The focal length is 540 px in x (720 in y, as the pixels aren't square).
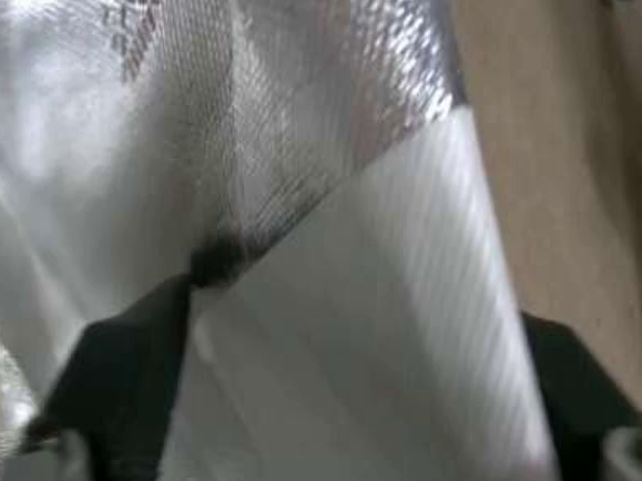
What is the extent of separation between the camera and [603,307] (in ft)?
1.965

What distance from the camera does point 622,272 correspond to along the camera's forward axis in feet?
2.133

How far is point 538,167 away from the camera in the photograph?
0.600m

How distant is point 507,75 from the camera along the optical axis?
2.055 feet

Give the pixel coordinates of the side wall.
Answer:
(359, 337)

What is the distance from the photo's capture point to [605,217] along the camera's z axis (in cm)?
66.1

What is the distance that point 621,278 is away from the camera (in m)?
0.642

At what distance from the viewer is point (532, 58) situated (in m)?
0.676

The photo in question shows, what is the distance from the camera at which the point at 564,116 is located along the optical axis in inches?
26.69
